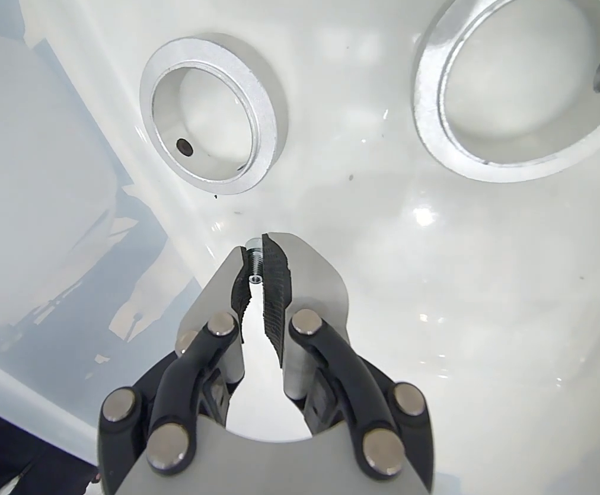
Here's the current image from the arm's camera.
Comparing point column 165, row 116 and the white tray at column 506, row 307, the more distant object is the white tray at column 506, row 307.
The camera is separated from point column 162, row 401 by 6.3 cm.
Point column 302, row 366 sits 8.4 cm from the camera.
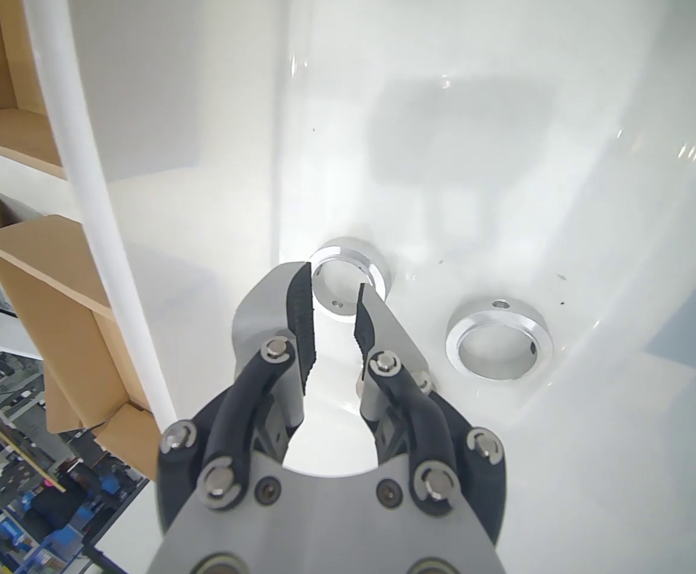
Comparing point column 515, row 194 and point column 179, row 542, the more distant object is point column 515, row 194.
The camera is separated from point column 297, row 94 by 13.5 cm.
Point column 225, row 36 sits 13.2 cm from the camera.
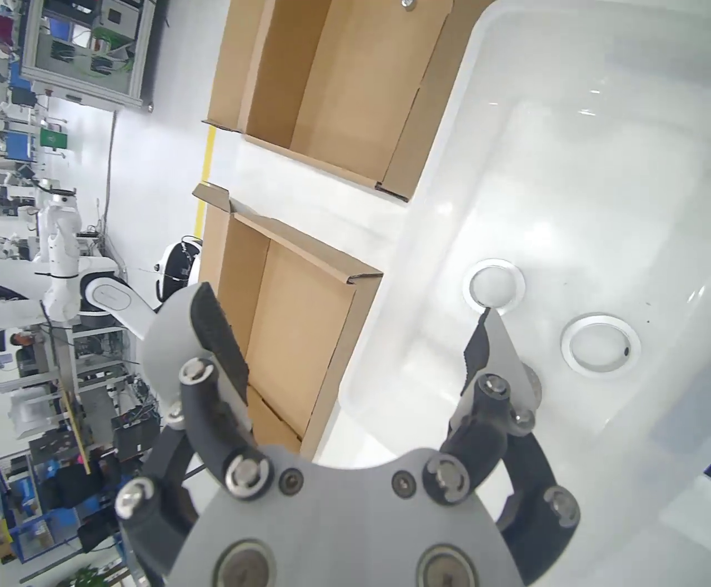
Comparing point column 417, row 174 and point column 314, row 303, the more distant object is point column 314, row 303.
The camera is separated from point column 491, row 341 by 10.0 cm.
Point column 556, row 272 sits 20.6 cm from the camera.
